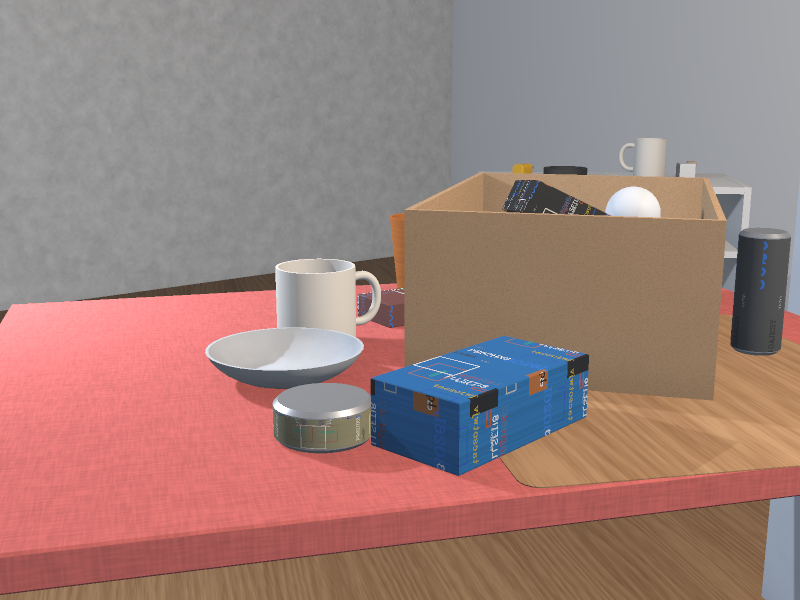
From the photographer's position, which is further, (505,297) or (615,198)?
(615,198)

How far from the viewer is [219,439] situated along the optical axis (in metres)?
0.80

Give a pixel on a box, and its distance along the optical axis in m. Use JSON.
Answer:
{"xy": [478, 402], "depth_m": 0.729}

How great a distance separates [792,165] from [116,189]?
9.059ft

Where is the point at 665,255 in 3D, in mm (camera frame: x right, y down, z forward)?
(245, -41, 879)

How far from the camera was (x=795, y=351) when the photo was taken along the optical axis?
3.471 feet

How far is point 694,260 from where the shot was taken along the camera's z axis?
87.4 centimetres

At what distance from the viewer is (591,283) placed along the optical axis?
0.90m

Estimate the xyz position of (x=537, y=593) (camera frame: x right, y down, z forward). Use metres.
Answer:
(0.252, 0.538, 1.750)

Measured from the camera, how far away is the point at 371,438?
2.579 feet

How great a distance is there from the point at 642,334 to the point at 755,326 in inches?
8.05

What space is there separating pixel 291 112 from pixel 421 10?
93.9cm

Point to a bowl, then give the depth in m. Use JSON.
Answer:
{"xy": [284, 355], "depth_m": 1.019}

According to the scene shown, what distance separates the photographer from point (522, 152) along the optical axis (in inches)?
188.42

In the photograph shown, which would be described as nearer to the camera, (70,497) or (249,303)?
(70,497)

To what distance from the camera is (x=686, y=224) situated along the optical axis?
2.850 feet

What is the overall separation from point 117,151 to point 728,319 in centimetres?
337.7

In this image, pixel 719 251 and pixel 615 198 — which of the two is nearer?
pixel 719 251

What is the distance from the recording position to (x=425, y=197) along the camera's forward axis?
5.16 m
